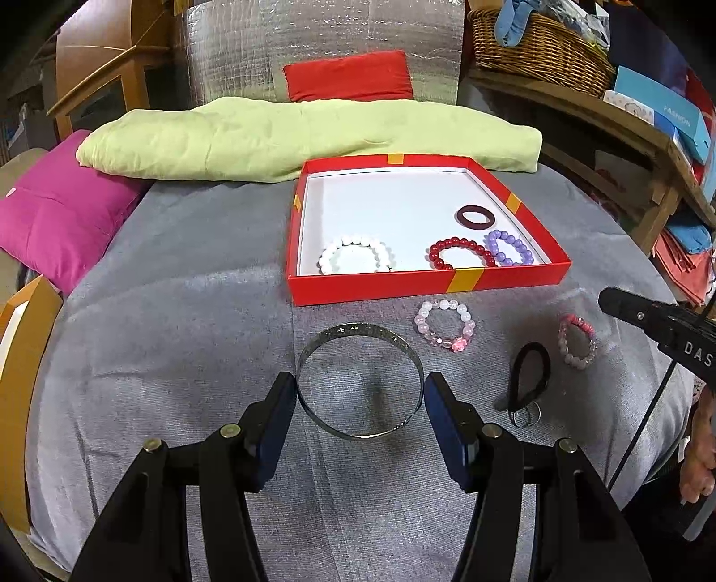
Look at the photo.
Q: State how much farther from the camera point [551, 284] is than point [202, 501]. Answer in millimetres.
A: Approx. 178 millimeters
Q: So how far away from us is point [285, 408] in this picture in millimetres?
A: Approx. 101 millimeters
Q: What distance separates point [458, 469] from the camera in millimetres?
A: Approx. 70 millimeters
